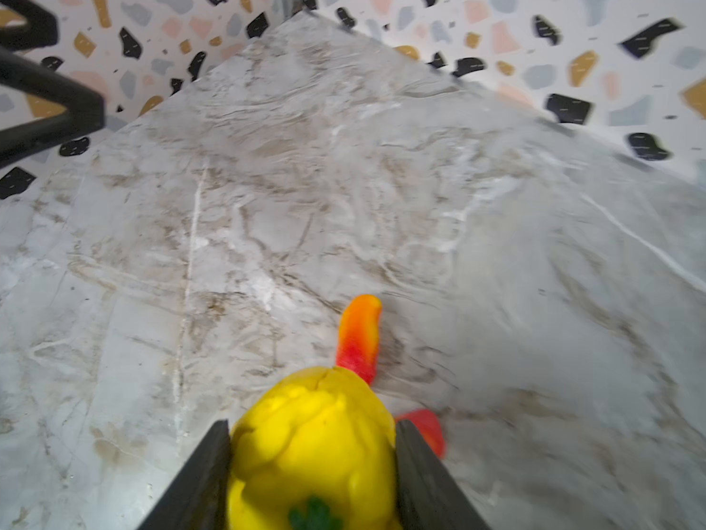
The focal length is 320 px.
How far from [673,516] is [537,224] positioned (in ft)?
0.81

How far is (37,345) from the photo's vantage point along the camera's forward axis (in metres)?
0.30

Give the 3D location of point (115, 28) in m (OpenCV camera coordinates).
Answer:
(-0.356, -0.331, 0.425)

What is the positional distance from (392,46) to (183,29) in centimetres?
36.2

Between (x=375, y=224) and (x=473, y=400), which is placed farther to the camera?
(x=375, y=224)

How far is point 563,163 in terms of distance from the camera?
1.412 ft

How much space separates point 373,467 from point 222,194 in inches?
15.08

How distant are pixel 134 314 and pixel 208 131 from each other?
26.7 cm

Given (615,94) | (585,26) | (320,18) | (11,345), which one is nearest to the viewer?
(11,345)

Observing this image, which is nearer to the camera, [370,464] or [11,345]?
[370,464]

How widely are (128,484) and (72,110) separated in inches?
11.03

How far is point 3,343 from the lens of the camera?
0.978ft

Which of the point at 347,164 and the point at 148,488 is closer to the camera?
the point at 148,488

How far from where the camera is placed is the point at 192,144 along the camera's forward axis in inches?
16.98

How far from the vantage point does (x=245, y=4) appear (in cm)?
56.4

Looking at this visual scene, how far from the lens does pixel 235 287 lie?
13.30 inches

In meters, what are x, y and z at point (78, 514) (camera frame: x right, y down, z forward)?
(-0.226, 0.192, 0.243)

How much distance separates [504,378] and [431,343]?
0.07m

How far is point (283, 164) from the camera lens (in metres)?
0.42

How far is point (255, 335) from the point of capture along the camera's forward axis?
0.32 meters

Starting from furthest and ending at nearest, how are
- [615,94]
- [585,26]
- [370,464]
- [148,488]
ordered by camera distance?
[615,94] > [585,26] > [148,488] > [370,464]

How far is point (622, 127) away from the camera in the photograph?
1.478 feet

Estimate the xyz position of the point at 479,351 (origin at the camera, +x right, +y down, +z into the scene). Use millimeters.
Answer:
(116, 75, 321)
